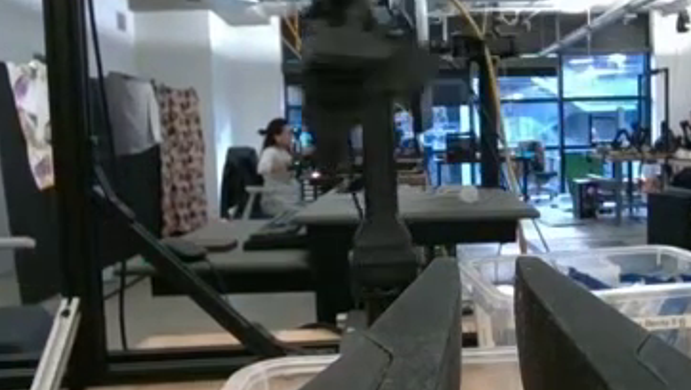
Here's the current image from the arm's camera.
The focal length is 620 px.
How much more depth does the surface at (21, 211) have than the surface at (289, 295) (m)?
2.51 metres

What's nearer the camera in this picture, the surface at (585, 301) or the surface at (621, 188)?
the surface at (585, 301)

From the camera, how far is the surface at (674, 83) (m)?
5.18 metres

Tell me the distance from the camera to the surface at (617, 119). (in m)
5.31 metres

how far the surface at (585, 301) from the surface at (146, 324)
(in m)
0.91 metres

